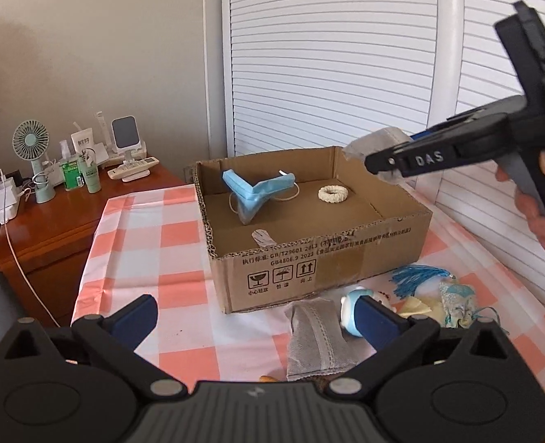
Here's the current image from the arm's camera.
What distance is the wooden nightstand at <66, 212> from the camera at? Answer in a sentence.
Answer: I'd estimate 570 millimetres.
Estimate the distance between the camera and the blue face mask at <254, 192>. Tell me briefly.
Answer: Depth: 390 millimetres.
So how far away from us is the blue tassel at <417, 276> in this picture? Tell me briefly.
Answer: About 338 millimetres.
Where along the depth axis is the surface at <32, 109>, counting from the camera? Answer in a sentence.
Answer: The camera is 641 millimetres from the surface at <32, 109>.
Can you tell how far the white strip at <263, 237> is from the camera? Answer in a sentence.
Answer: Its depth is about 376 millimetres.
How distant is the cardboard box at <325, 261> from the fan at <32, 156>? Answer in a sentence.
Answer: The distance is about 722 millimetres.
